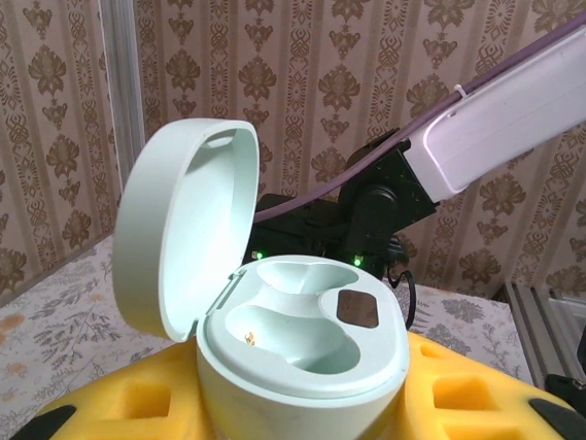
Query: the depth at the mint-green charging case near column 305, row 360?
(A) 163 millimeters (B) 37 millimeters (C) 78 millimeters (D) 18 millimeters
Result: C
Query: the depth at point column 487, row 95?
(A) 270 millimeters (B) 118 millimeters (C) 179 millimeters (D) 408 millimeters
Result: A
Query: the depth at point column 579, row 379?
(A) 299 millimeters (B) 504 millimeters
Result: B
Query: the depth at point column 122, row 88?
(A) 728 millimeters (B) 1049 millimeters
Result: A
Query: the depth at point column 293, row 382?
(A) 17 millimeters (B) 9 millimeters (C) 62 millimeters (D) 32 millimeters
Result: C
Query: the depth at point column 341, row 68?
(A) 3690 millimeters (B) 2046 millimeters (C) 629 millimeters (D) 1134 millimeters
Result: C
